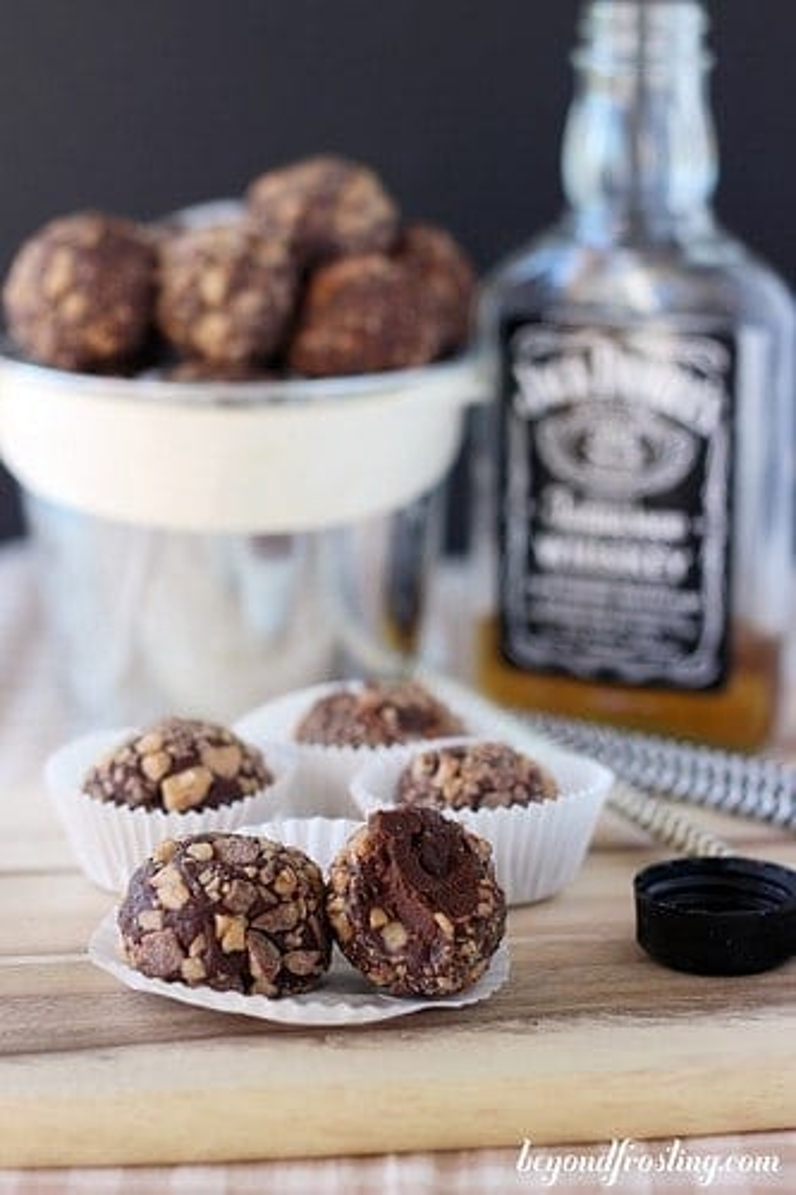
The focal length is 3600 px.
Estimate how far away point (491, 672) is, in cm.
79.2
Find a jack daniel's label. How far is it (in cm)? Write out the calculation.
Position in the image: (615, 503)
Endpoints: (610, 331), (625, 679)
Span in pixels = √((625 − 610)² + (679 − 331)²) = 348 px
True span ≈ 7.4 cm
Depth = focal length × true span / span in pixels = 3600 × 7.4 / 348 = 76.6 cm
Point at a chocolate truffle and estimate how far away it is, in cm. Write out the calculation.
Position in the image: (228, 916)
Endpoints: (123, 902), (328, 930)
Span in pixels = √((328 − 123)² + (930 − 902)²) = 207 px
True span ≈ 3.3 cm
Depth = focal length × true span / span in pixels = 3600 × 3.3 / 207 = 57.4 cm
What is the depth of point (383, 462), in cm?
74.5
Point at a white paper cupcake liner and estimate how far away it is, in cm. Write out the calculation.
Position in the image: (338, 981)
Endpoints: (89, 942), (505, 976)
Span in pixels = √((505 − 89)² + (976 − 942)²) = 417 px
True span ≈ 6.7 cm
Depth = focal length × true span / span in pixels = 3600 × 6.7 / 417 = 57.8 cm
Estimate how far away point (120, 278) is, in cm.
72.2
